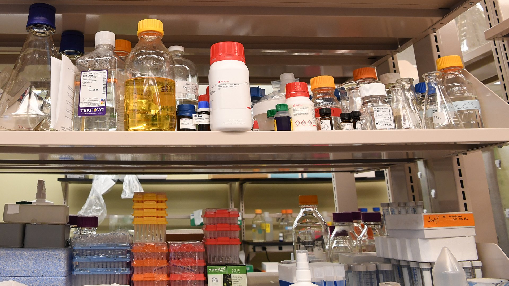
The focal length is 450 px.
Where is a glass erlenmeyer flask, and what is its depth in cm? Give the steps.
Location: (439, 105)
Endpoints: (429, 72), (445, 128)
Apparent size = sqrt((445 - 429)^2 + (128 - 72)^2) = 58 px
Physical size ≈ 12.9 cm
Distance from the camera = focal length * physical size / apparent size = 450 * 12.9 / 58 = 100.1 cm
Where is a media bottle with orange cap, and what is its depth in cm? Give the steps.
Location: (150, 82)
Endpoints: (150, 19), (150, 129)
Apparent size = 129 - 19 = 110 px
Physical size ≈ 21.4 cm
Distance from the camera = focal length * physical size / apparent size = 450 * 21.4 / 110 = 87.5 cm
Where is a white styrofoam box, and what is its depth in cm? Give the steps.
Location: (431, 225)
Endpoints: (385, 226), (474, 224)
Apparent size = sqrt((474 - 385)^2 + (226 - 224)^2) = 89 px
Physical size ≈ 19.3 cm
Distance from the camera = focal length * physical size / apparent size = 450 * 19.3 / 89 = 97.6 cm
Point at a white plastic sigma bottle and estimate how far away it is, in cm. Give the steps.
Location: (229, 88)
Endpoints: (226, 41), (232, 130)
Apparent size = sqrt((232 - 226)^2 + (130 - 41)^2) = 89 px
Physical size ≈ 16.2 cm
Distance from the camera = focal length * physical size / apparent size = 450 * 16.2 / 89 = 81.9 cm
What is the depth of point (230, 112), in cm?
81.3
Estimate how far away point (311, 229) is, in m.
1.22
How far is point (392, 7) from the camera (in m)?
1.07
